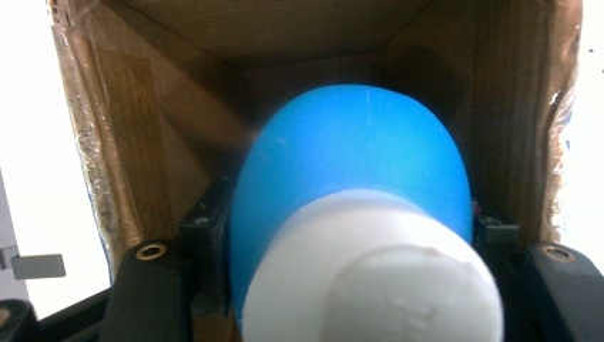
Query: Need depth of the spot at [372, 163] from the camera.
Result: It's 7.3 cm away.
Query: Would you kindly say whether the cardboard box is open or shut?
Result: The cardboard box is open.
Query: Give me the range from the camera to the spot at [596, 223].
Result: The camera is 23.3 cm from the spot at [596, 223].
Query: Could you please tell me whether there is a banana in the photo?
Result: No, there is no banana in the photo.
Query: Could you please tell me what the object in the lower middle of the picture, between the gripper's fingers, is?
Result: A blue bottle with a white cap
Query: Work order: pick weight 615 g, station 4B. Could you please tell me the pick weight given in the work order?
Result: 615 g
